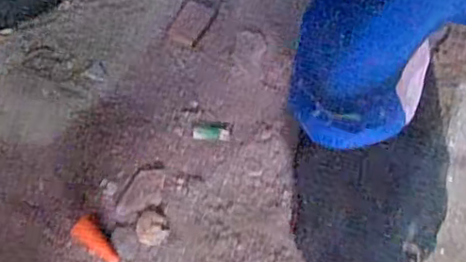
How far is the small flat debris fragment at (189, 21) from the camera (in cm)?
47.1
